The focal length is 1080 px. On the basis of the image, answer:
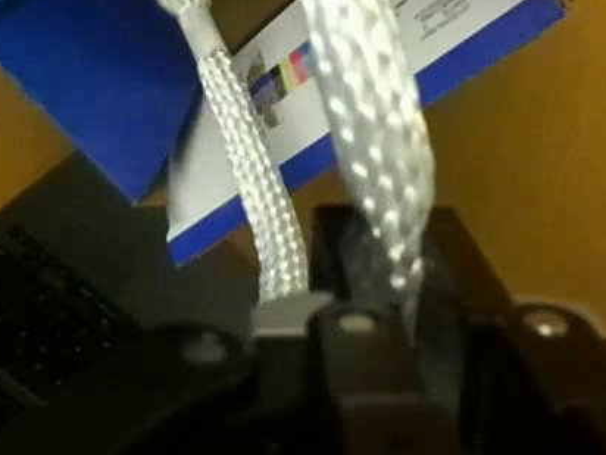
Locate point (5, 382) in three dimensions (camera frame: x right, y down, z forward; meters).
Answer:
(-0.209, 0.108, 0.753)

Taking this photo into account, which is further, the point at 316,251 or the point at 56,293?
the point at 56,293

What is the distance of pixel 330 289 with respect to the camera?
148 mm

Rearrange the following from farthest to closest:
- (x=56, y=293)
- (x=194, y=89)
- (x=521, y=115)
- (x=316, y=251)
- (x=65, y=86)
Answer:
(x=56, y=293) > (x=521, y=115) > (x=194, y=89) > (x=65, y=86) > (x=316, y=251)

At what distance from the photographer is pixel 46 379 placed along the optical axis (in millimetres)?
750

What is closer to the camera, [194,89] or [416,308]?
[416,308]

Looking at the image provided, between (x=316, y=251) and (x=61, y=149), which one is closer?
(x=316, y=251)

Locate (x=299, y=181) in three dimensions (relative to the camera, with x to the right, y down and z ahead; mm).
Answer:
(-2, -16, 372)

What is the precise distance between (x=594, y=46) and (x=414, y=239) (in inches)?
18.83

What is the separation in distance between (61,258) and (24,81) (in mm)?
356

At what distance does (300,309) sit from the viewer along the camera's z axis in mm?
144

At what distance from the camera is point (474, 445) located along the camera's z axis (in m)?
0.14

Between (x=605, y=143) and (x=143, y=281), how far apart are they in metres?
0.30

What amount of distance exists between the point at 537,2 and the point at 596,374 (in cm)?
23.3

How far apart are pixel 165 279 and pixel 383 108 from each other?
56.4 cm

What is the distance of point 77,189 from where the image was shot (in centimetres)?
65.8

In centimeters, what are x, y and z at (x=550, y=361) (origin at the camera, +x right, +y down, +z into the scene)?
(2.7, 1.5, 12.5)

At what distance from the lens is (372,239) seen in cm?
15.3

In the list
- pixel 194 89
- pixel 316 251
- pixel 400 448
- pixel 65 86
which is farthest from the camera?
pixel 194 89

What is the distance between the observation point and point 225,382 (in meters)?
0.12

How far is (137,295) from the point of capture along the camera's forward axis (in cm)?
70.7

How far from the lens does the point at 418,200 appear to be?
0.15 m

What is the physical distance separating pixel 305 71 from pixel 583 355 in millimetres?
263
